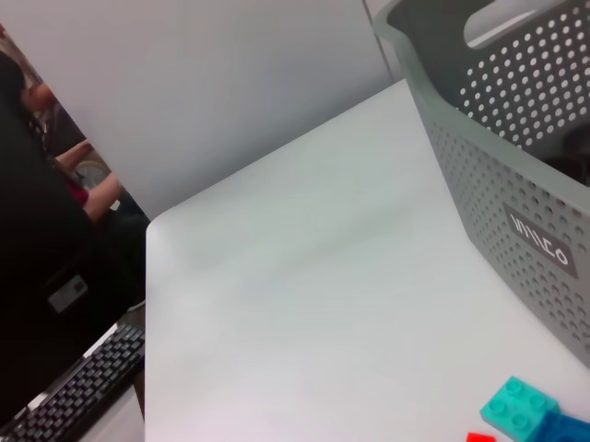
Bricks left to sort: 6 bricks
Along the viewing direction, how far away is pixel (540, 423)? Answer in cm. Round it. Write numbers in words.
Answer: thirty-one centimetres
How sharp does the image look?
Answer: Slightly soft and blurry
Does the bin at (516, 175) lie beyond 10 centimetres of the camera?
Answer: yes
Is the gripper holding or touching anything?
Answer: Nothing that can be seen
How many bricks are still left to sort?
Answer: There are 6 bricks left to sort.
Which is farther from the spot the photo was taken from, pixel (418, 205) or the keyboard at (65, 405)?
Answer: the keyboard at (65, 405)
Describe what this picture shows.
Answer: A tilted view of a white table with a grey perforated plastic basket and a few toy bricks on the right, and a black keyboard and part of a person off to the left.
